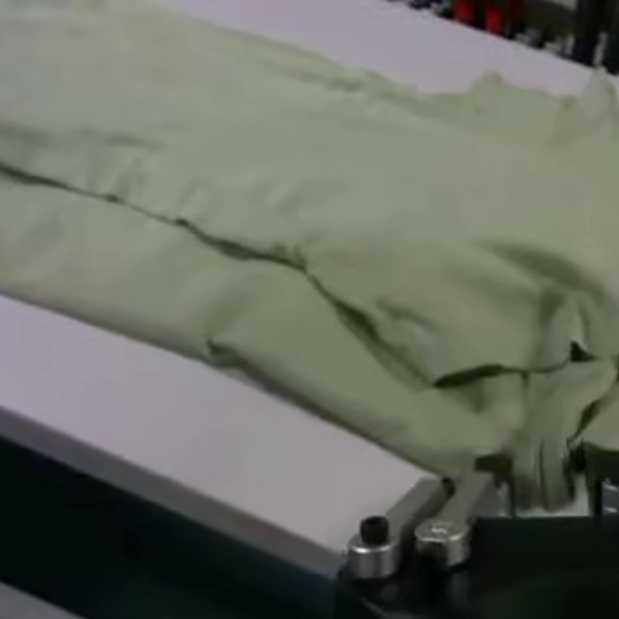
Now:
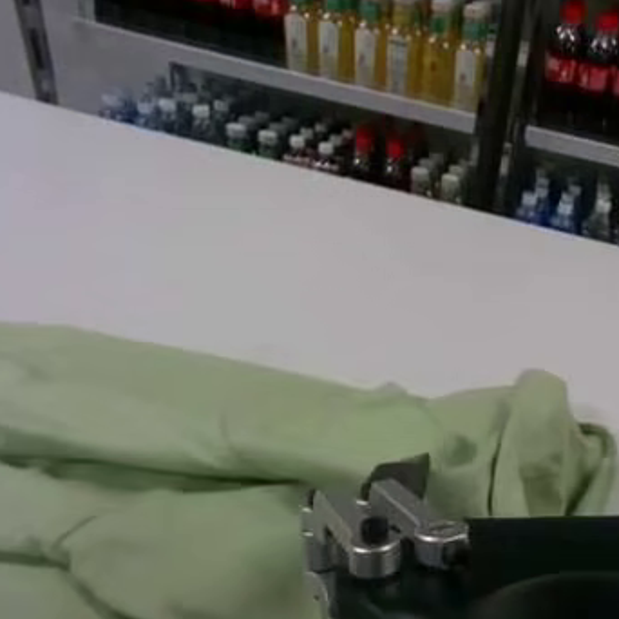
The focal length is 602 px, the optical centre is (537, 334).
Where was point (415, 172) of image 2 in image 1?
hidden
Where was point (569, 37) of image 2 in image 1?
out of view
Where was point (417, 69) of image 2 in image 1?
out of view
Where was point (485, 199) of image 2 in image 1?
hidden
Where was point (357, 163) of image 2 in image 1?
hidden
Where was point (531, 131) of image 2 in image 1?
out of view
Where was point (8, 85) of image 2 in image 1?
out of view
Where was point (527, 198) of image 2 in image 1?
out of view
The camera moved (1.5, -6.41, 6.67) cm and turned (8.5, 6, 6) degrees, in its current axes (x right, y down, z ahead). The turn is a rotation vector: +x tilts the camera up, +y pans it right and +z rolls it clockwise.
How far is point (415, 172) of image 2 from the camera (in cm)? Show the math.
Match in image 1: hidden, so can't triangulate
Estimated depth ≈ 134.2 cm
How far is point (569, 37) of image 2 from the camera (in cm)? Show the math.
Match in image 1: out of view, so can't triangulate
Estimated depth ≈ 118.3 cm
